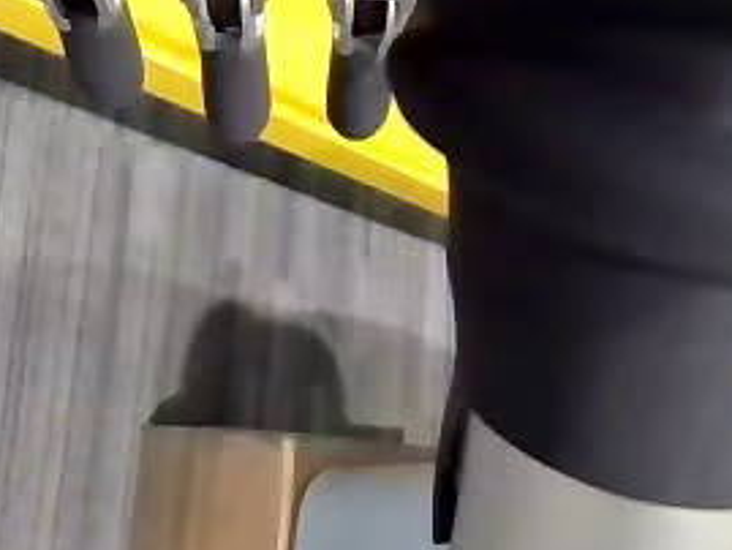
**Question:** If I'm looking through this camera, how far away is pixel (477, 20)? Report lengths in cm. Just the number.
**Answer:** 6.1

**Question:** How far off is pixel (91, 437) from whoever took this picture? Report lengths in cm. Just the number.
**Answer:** 65.5

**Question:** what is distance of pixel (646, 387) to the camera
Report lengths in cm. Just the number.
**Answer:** 6.6

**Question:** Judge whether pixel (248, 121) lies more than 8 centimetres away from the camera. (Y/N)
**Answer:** Y

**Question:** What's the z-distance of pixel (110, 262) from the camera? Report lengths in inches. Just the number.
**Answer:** 26.6

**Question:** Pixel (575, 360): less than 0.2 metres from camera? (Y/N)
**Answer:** Y

